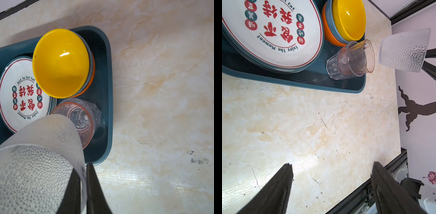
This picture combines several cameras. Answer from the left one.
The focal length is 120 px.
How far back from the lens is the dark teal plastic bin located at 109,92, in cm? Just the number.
21.1

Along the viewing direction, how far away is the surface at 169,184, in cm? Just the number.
27.4

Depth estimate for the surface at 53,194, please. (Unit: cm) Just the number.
9.9

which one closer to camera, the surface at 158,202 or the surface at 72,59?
surface at 72,59

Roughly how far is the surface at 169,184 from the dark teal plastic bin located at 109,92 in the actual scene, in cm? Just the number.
21.3

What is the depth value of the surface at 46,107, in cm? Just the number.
27.1

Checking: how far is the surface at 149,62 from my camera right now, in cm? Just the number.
26.7

